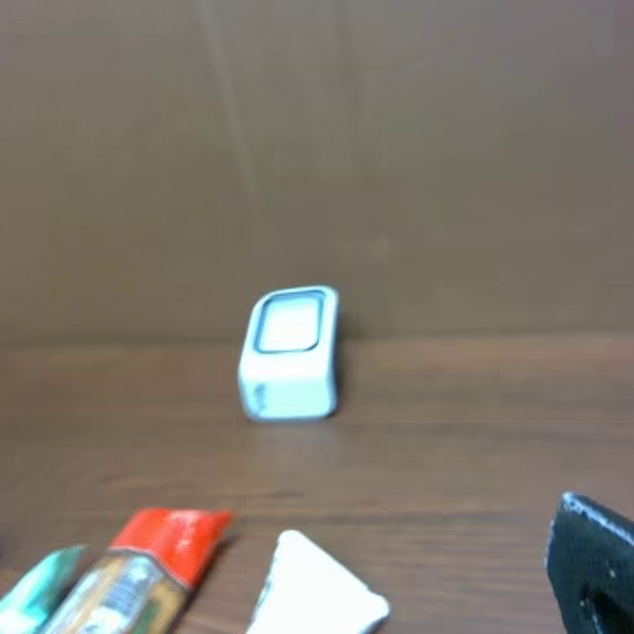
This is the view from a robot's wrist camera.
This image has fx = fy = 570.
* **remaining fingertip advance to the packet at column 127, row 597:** 7 in
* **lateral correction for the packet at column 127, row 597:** left
